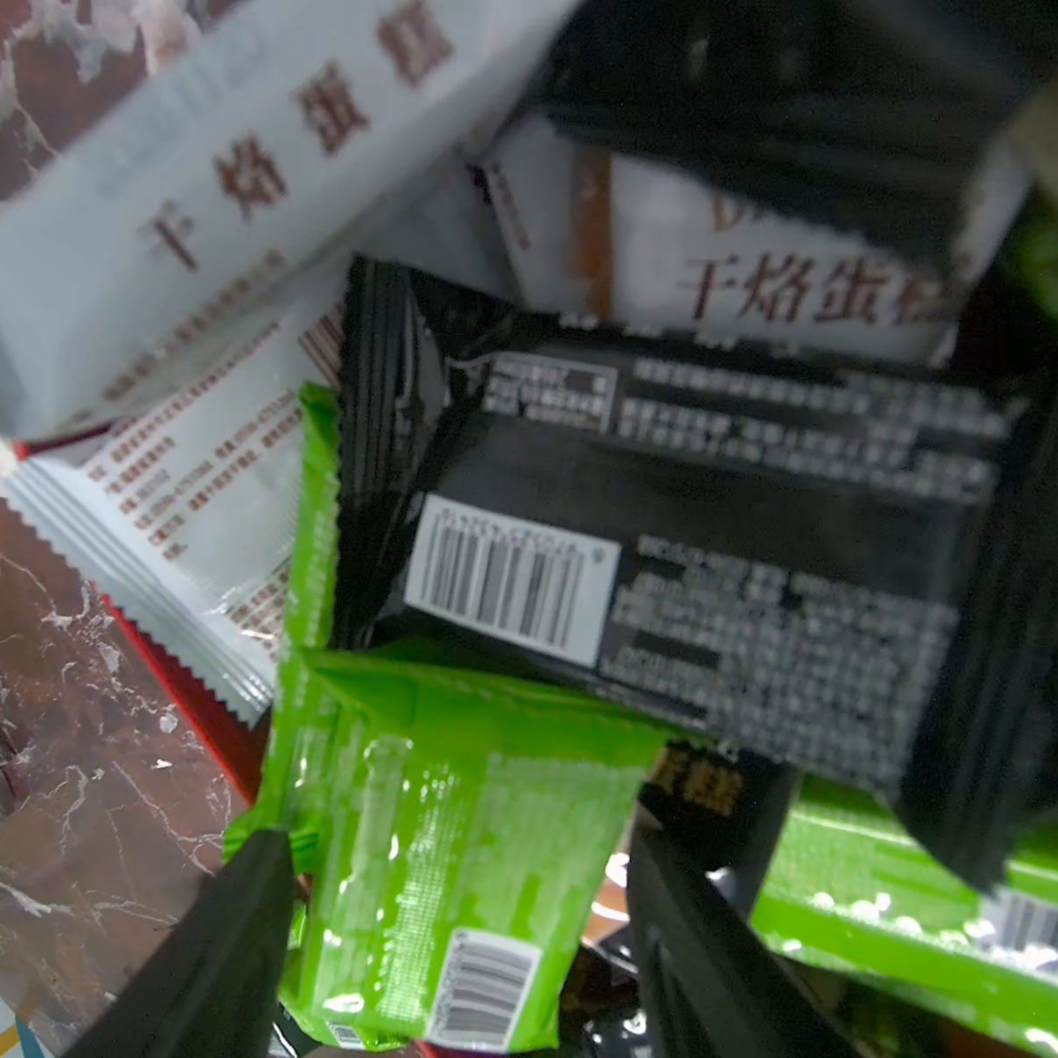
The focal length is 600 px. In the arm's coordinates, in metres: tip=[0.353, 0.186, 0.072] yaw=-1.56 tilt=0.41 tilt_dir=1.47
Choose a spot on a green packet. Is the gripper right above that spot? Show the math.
Green packet: pixel (429, 823)
Where the gripper would land: (459, 859)
Error right in the image ~ -0.002 m
Error up in the image ~ 0.013 m
Image right, in the arm's axes = (cos(yaw), sin(yaw)) = (cos(-1.56), sin(-1.56)) = (0.011, -1.000)
Image up, in the arm's axes = (-sin(yaw), cos(yaw)) = (1.000, 0.011)
Move = error right * image right + error up * image up = -0.002 * (0.011, -1.000) + 0.013 * (1.000, 0.011) = (0.013, 0.002) m
New position = tip + move = (0.353, 0.186) + (0.013, 0.002) = (0.366, 0.188) m
Length of the move = sqrt(0.013**2 + 0.002**2) = 0.013 m
Lined up (within 0.02 m)? 0.013 < 0.02, so yes
